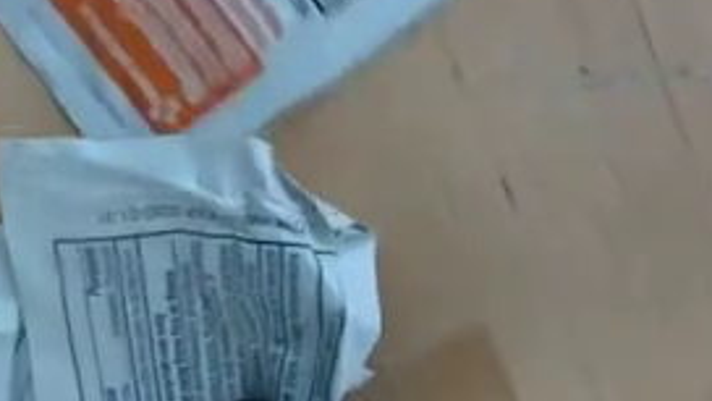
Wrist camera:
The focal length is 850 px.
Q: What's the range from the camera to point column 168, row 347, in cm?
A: 10 centimeters.
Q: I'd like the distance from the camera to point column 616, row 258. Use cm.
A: 11 centimeters.
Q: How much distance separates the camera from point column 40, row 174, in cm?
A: 10 centimeters.
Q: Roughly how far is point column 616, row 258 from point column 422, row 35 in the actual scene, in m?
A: 0.04 meters.
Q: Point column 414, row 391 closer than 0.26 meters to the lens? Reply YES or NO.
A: YES.
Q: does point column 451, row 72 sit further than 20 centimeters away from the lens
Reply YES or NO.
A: NO.
